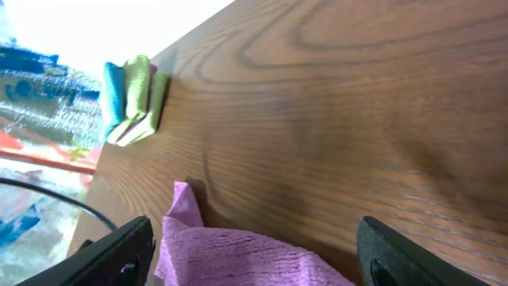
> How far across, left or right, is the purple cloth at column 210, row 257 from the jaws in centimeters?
Left: 3.2 centimeters
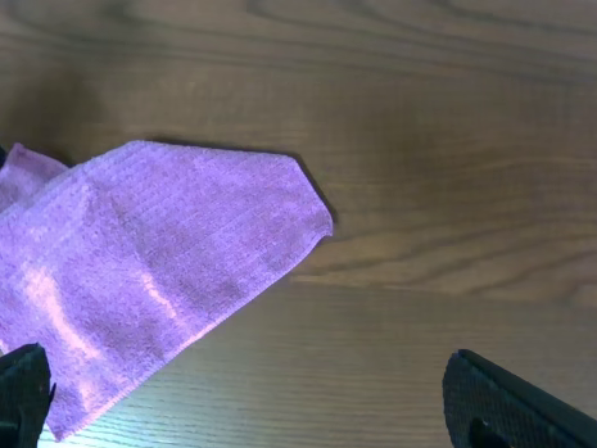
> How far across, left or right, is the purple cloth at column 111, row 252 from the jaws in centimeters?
Left: 10.4 centimeters
